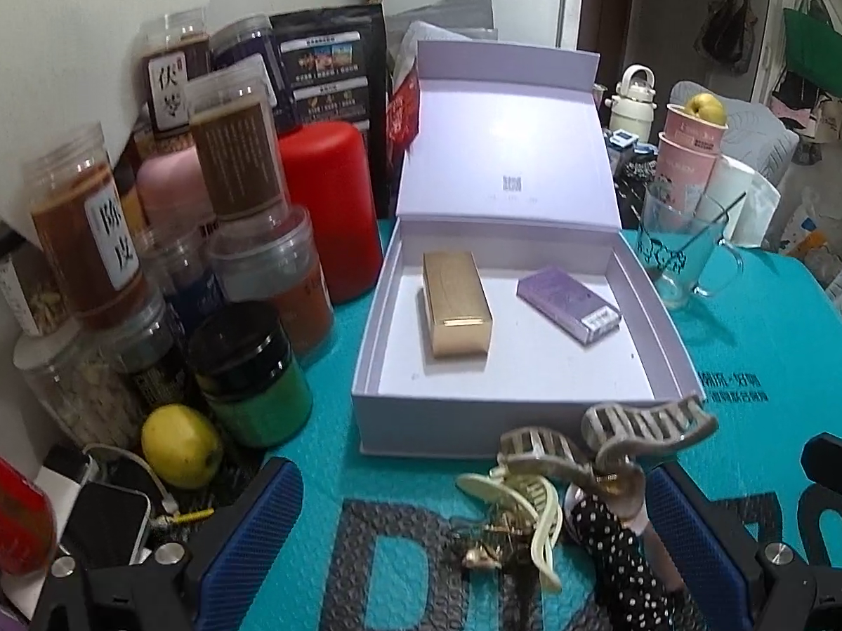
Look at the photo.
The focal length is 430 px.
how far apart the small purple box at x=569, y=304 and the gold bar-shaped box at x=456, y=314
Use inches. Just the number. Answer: 4.3
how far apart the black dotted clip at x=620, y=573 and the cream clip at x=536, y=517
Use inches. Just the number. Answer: 2.3
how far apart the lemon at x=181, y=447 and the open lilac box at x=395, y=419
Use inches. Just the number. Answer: 5.5
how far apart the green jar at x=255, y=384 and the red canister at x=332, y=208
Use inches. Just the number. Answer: 6.4
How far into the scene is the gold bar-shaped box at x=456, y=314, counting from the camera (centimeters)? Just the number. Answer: 31.9
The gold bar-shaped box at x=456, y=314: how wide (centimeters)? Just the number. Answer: 4.9
